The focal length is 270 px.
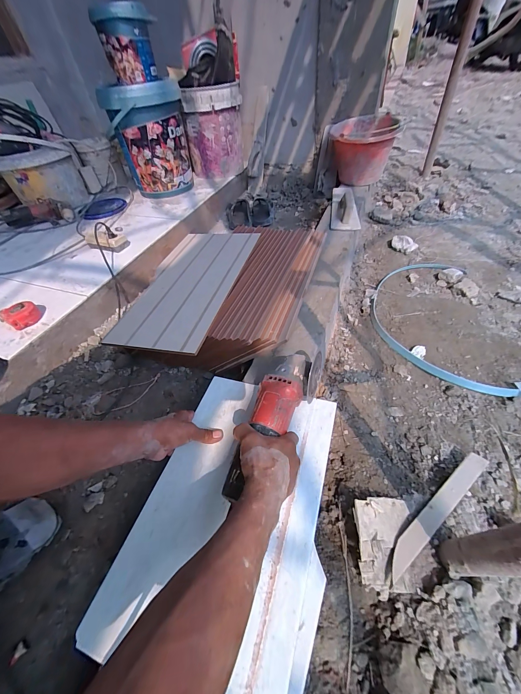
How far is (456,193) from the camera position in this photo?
1321 mm

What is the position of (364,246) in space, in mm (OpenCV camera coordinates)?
(419, -405, 1098)

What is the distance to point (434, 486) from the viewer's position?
476 mm

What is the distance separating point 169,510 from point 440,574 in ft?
1.338

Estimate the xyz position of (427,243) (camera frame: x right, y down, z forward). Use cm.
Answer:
(64.7, -40.4, 105.4)

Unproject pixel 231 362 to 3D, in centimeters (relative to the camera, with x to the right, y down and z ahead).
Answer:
(-6.9, 3.7, 64.4)

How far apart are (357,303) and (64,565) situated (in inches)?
36.15

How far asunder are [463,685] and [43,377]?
95.6cm

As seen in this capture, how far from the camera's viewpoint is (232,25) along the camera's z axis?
45.95 inches

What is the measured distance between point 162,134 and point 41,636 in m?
1.517

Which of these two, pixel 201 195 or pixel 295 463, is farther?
pixel 201 195

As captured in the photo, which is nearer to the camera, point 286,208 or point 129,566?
point 129,566

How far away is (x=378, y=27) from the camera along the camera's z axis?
0.958 meters

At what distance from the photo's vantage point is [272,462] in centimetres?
32.8

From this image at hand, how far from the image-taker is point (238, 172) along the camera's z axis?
1.560 m

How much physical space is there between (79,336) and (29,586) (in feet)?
1.860

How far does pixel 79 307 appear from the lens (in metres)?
0.763

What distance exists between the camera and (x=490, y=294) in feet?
2.846

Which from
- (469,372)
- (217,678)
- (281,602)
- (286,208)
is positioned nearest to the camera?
(217,678)

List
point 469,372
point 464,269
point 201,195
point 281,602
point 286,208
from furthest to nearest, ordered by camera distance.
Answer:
1. point 286,208
2. point 201,195
3. point 464,269
4. point 469,372
5. point 281,602

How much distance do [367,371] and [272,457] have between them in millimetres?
443

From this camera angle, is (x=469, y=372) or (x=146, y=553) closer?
(x=146, y=553)

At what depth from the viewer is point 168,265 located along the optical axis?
2.545 feet
